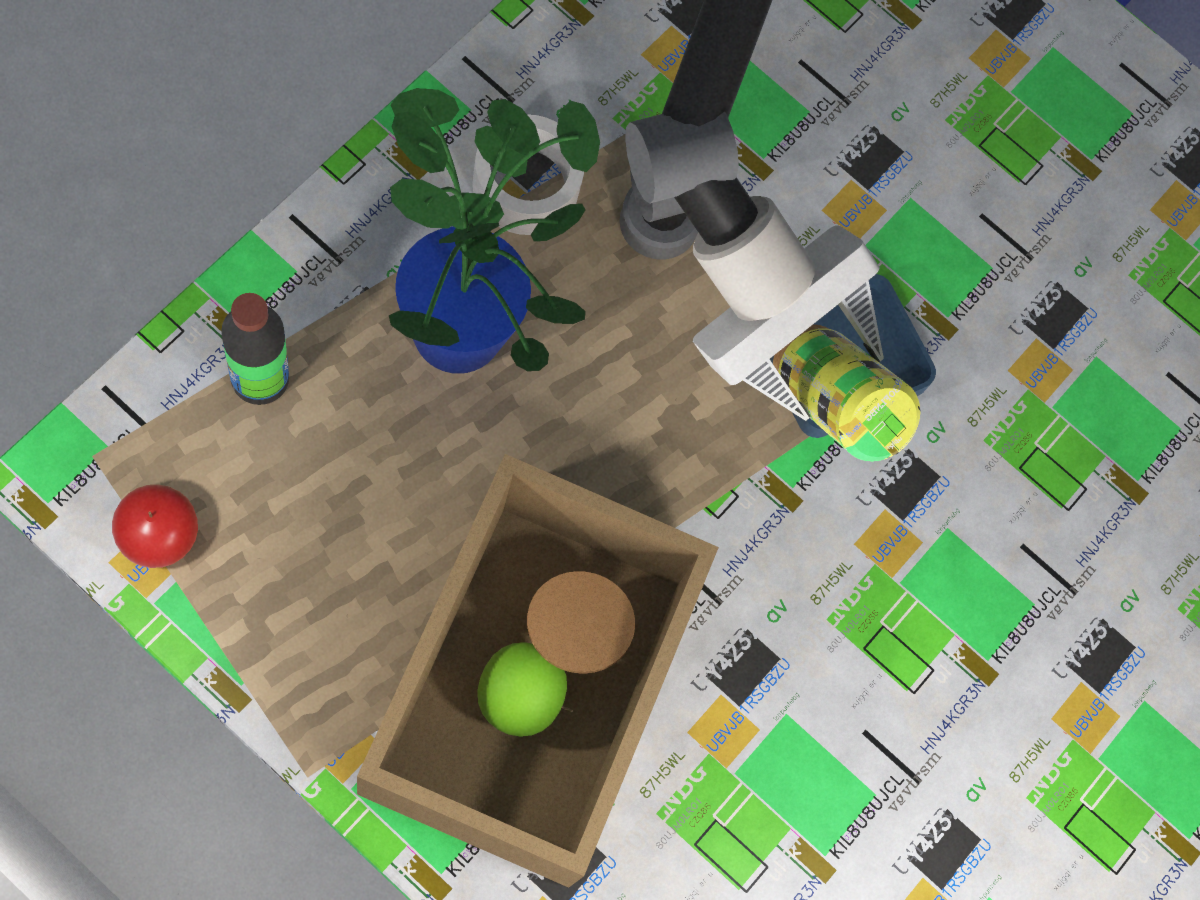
Could you estimate how far the bottle @ [255, 350] is from the camera? [m]
Maybe 1.61 m.

Any idea how far the coaster @ [581, 622] is from the bottle @ [255, 350]? [m]
Roughly 0.36 m in a straight line.

Which of the two, the coaster @ [581, 622] or the jar @ [849, 393], is further from the camera?
It's the coaster.

What's the depth to the point at [1090, 876]? [m]
1.69 m, roughly.

depth of the point at [495, 825]
[m]
About 1.52 m from the camera.

From the viewpoint of this shot, is the point at [721, 332] under 1 m away?
No

how far away is the point at [506, 849] from the camera in this shot
[m]
I'd estimate 1.57 m.

